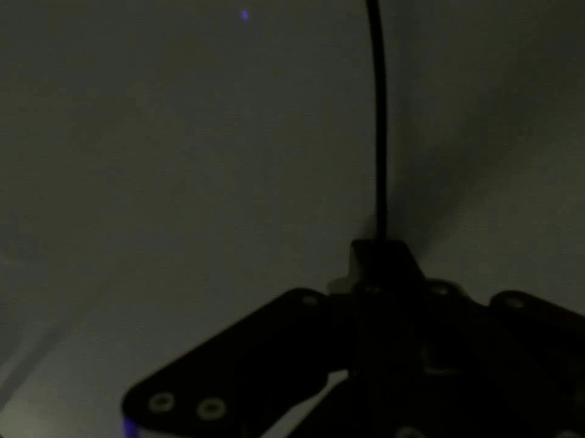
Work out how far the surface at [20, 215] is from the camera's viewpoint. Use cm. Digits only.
17.9
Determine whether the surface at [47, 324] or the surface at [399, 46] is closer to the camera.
surface at [399, 46]
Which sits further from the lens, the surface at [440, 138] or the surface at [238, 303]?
surface at [238, 303]
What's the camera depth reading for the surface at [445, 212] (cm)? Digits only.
17.4
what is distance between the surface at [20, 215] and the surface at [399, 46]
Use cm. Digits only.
15.6
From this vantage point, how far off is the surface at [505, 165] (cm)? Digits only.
16.6
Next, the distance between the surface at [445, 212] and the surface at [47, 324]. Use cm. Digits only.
17.5
